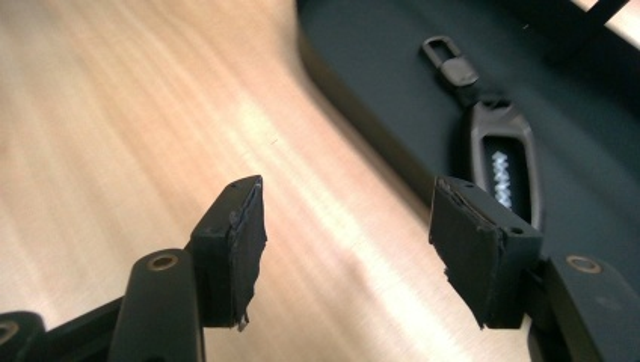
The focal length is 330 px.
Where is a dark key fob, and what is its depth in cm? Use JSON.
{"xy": [503, 169], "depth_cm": 17.3}
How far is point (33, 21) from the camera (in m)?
0.215
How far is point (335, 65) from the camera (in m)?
0.212
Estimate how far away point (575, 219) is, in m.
0.180
